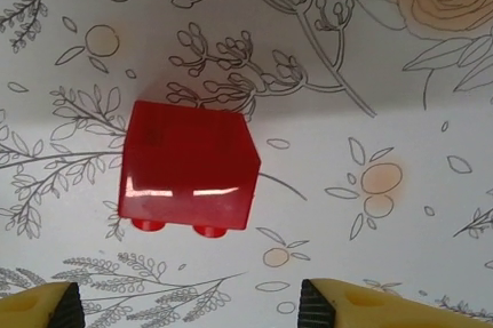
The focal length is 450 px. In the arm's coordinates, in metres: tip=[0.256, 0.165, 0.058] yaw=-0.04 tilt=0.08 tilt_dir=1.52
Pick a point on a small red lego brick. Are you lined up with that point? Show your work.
Small red lego brick: pixel (189, 177)
Where the gripper would land: (190, 241)
Gap right in the image ≈ 0.000 m
Gap up in the image ≈ 0.021 m
Image right, in the arm's axes = (cos(yaw), sin(yaw)) = (cos(-0.04), sin(-0.04)) = (0.999, -0.040)
Image up, in the arm's axes = (-sin(yaw), cos(yaw)) = (0.040, 0.999)
Move = gap right × image right + gap up × image up = 0.000 × (0.999, -0.040) + 0.021 × (0.040, 0.999) = (0.001, 0.021) m
Target = tip + move = (0.256, 0.165) + (0.001, 0.021) = (0.257, 0.186) m
Distance to move = √(0.001² + 0.021²) = 0.021 m
Lined up (within 0.02 m)? 0.021 ≥ 0.02, so no
